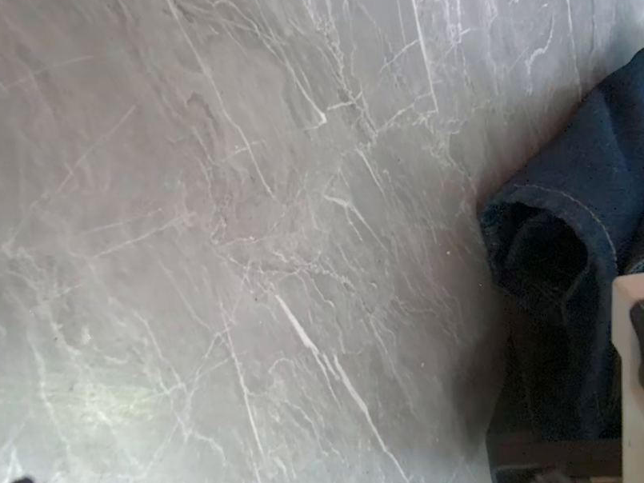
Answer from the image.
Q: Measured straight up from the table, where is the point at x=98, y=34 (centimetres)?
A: approximately 0.0 cm
